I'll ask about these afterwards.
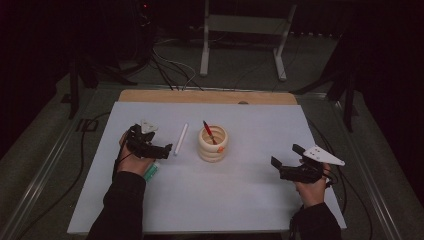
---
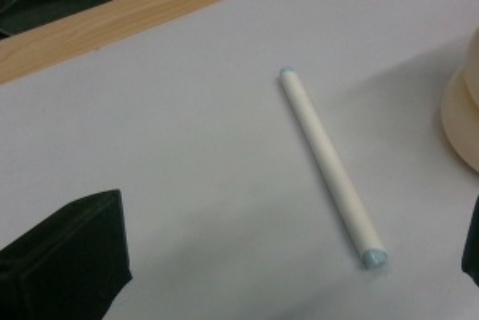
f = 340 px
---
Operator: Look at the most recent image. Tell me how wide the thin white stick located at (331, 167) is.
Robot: Approximately 1.4 centimetres.
